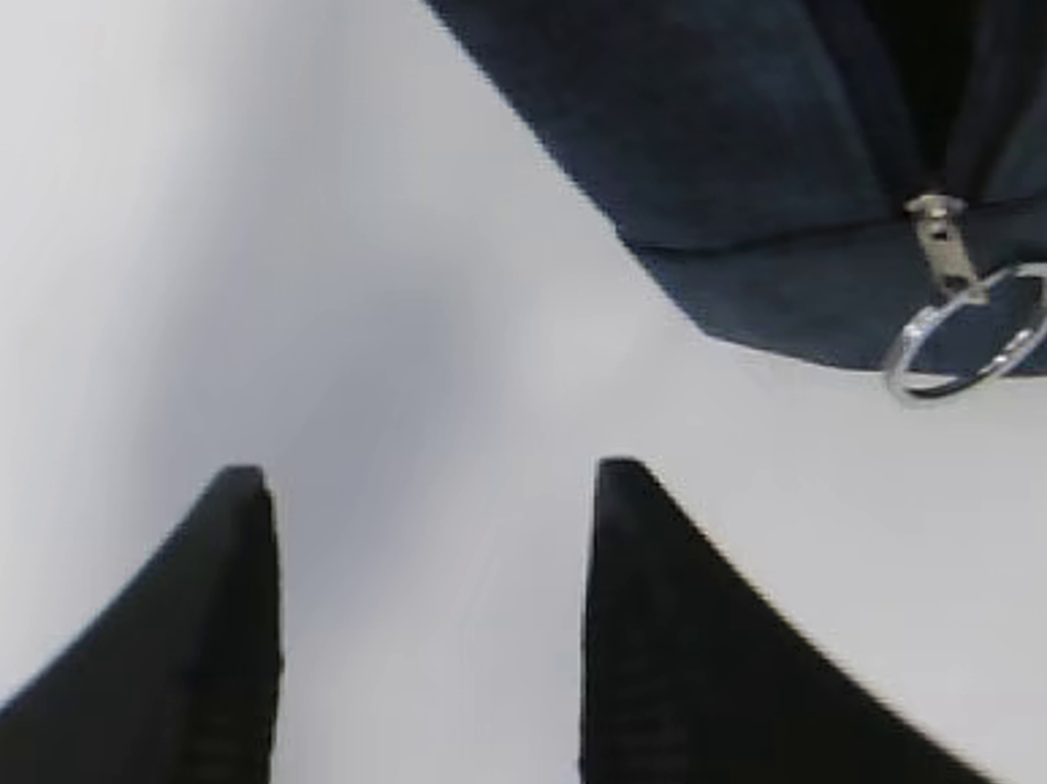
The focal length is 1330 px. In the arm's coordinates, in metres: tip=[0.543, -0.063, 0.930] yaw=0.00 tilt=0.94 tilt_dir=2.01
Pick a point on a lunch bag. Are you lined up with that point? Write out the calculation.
Lunch bag: at (972, 101)
Where the gripper would land if it went straight down: (838, 688)
Offset right in the image ≈ 0.050 m
Offset up in the image ≈ 0.049 m
Image right, in the arm's axes = (cos(yaw), sin(yaw)) = (cos(0.00), sin(0.00)) = (1.000, 0.000)
Image up, in the arm's axes = (-sin(yaw), cos(yaw)) = (0.000, 1.000)
Move = offset right * image right + offset up * image up = 0.050 * (1.000, 0.000) + 0.049 * (0.000, 1.000) = (0.050, 0.049) m
Goal = tip + move = (0.543, -0.063) + (0.050, 0.049) = (0.593, -0.014) m
Distance to move = sqrt(0.050^2 + 0.049^2) = 0.070 m
Lined up (within 0.02 m)? 0.070 >= 0.02, so no
